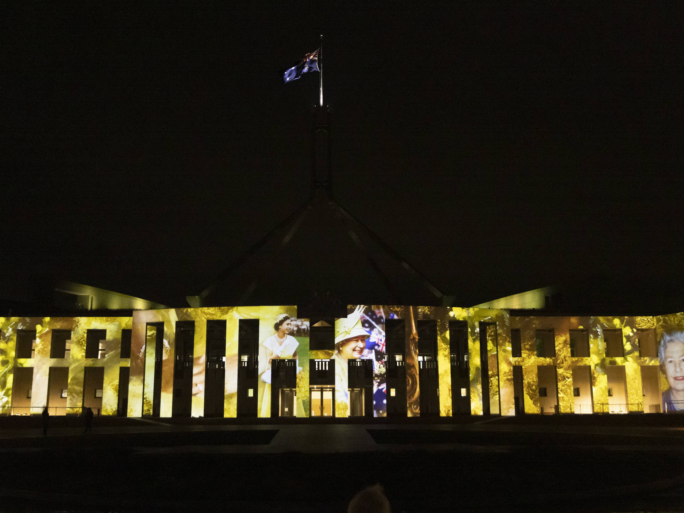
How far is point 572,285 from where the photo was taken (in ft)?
182

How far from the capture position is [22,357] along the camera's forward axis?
4631 centimetres

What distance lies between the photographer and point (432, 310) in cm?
3974

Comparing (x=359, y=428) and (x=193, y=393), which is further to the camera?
(x=193, y=393)

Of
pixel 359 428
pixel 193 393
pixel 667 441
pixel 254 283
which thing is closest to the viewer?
pixel 667 441

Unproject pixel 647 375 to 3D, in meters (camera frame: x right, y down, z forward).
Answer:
(22.70, 8.85, 45.79)

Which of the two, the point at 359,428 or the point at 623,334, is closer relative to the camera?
the point at 359,428

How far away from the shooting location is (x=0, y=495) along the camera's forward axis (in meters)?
12.1

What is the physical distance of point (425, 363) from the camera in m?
48.0

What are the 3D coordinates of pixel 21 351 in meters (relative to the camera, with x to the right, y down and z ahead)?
(-25.23, 7.44, 47.18)

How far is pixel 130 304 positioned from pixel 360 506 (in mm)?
56740

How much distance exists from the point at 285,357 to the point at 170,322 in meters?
8.40

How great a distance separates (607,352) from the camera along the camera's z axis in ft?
160

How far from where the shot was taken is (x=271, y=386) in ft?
130

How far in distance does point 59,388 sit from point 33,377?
12.6 feet

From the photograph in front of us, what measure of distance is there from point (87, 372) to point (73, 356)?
6.58 metres

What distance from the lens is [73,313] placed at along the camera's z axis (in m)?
49.2

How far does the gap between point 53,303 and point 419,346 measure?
3308 cm

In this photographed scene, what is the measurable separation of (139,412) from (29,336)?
1473cm

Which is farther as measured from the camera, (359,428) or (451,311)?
(451,311)

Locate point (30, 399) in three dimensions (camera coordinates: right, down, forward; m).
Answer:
(-24.62, 11.33, 47.35)

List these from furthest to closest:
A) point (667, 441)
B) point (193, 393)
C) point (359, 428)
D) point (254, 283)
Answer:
point (254, 283), point (193, 393), point (359, 428), point (667, 441)

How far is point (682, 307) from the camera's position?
51860 mm
